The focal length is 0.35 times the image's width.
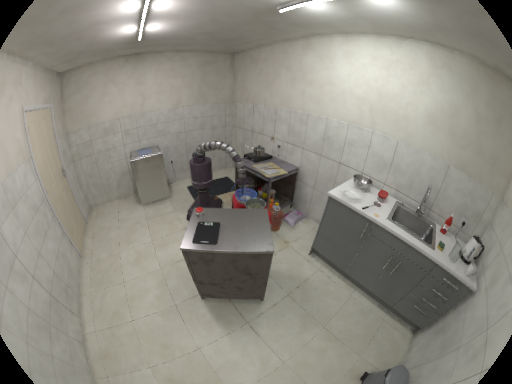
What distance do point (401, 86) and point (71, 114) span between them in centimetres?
443.1

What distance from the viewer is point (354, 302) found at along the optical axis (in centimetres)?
139.5

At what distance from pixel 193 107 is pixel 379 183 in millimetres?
3238

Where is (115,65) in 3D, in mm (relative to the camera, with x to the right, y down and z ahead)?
(-2275, -2048, 1676)

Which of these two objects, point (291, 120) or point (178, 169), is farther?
point (178, 169)

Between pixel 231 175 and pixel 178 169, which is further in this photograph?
pixel 231 175

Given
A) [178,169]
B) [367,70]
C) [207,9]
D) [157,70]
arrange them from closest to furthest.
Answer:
[207,9] → [367,70] → [157,70] → [178,169]

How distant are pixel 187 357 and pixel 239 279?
0.872 meters

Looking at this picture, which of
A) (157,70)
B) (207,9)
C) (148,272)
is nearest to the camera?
(207,9)

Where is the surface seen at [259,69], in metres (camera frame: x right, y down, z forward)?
(0.059, -2.069, 2.490)

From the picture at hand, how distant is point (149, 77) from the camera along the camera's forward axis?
2170 mm

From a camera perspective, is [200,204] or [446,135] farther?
[200,204]

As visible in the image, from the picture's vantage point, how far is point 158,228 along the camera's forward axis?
2218 mm

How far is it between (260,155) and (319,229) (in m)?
1.372

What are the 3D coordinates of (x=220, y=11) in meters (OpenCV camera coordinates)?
(-0.345, -1.752, 1.045)

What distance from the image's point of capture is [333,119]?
183.4cm

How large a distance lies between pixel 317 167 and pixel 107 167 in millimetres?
3491

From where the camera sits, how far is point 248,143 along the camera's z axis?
336.0 cm

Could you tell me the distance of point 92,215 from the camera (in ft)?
7.278

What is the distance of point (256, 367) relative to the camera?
0.906 metres

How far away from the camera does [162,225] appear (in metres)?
2.280

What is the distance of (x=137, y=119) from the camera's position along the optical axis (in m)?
2.394

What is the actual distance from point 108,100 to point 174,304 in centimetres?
311.1
